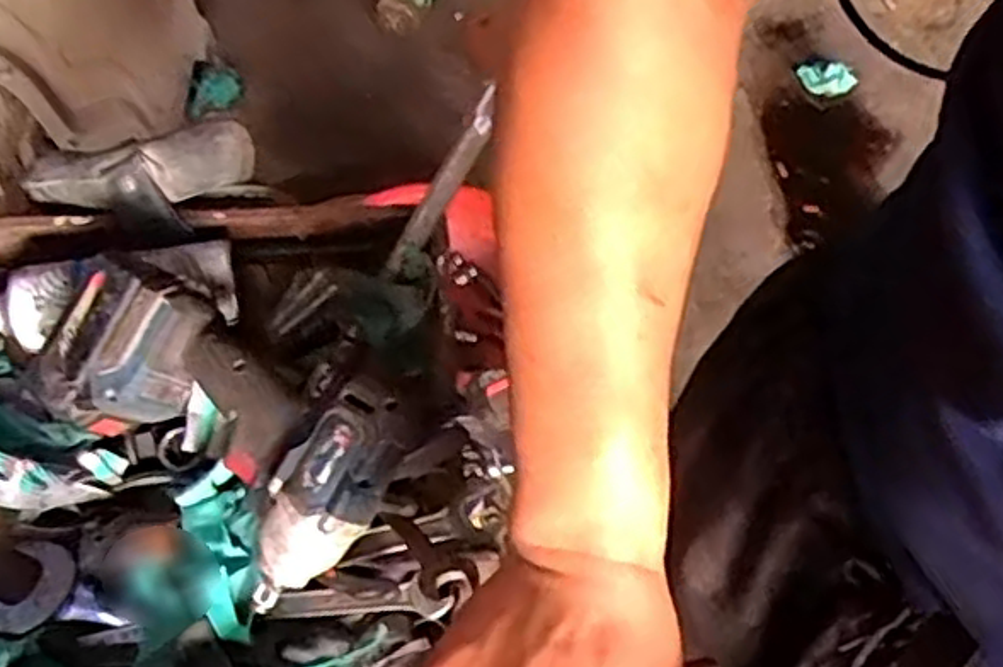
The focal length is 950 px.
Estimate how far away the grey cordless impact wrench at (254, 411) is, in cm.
60.5
